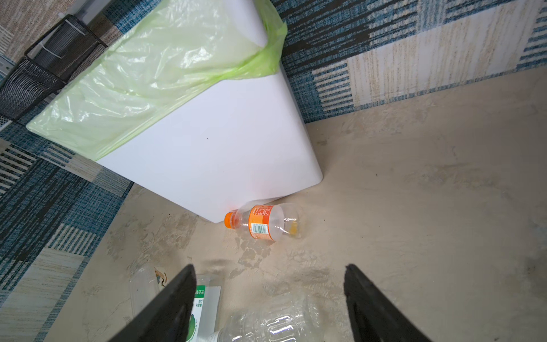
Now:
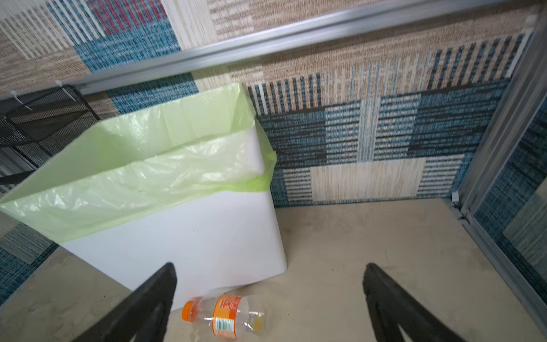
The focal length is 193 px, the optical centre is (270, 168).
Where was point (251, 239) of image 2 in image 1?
[273, 145]
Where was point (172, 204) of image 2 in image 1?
[172, 106]
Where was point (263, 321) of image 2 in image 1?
[298, 225]
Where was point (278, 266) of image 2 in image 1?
[311, 174]
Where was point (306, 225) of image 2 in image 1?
[344, 133]
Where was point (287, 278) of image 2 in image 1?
[323, 188]
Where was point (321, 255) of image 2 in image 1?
[362, 162]
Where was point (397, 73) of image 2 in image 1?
out of view
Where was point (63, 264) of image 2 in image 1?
[139, 195]
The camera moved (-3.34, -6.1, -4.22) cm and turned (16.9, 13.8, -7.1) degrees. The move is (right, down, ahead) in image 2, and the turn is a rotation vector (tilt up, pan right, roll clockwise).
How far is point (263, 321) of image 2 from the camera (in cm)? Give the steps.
Same point in image 1: (298, 225)
Lens distortion: small, but non-square pixels can throw off triangulation
Depth ≈ 34.8 cm
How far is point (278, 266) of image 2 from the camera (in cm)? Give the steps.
Same point in image 1: (311, 174)
Lens distortion: small, but non-square pixels can throw off triangulation
Depth ≈ 38.1 cm
